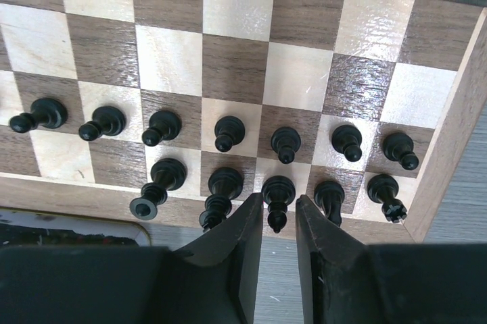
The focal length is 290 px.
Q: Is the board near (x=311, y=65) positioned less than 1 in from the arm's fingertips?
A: No.
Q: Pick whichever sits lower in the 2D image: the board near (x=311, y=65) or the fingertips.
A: The fingertips.
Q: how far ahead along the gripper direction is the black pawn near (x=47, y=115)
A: 0.028 m.
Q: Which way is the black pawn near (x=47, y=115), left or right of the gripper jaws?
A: Left.
